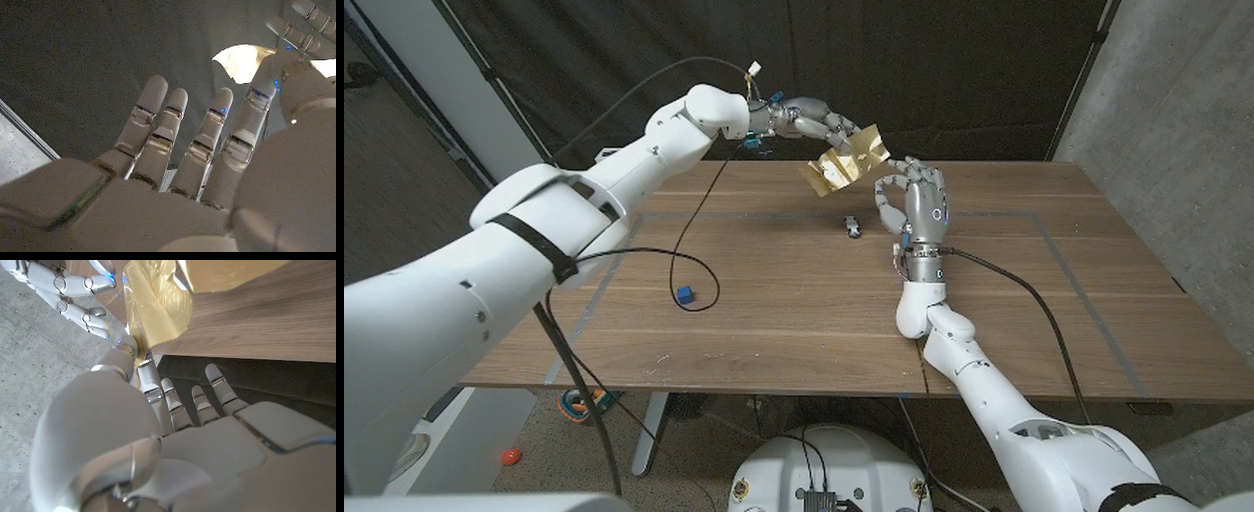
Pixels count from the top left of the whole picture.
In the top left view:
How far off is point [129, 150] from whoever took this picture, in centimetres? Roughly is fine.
13 cm, roughly.
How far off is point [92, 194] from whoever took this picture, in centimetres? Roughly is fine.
7 cm, roughly.
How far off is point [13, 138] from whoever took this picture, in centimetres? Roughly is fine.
83 cm, roughly.
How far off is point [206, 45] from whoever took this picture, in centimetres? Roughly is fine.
52 cm, roughly.
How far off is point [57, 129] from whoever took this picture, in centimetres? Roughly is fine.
77 cm, roughly.
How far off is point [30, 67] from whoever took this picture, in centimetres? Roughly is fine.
62 cm, roughly.
